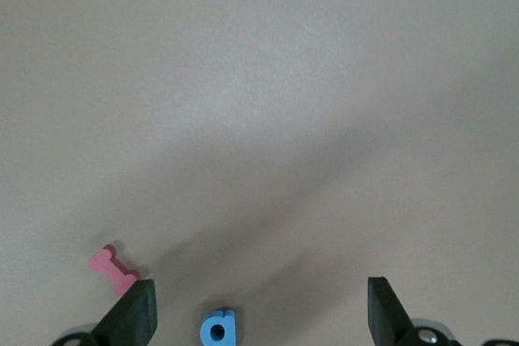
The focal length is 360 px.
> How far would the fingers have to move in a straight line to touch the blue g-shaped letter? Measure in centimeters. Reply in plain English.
The gap is 11.2 cm.
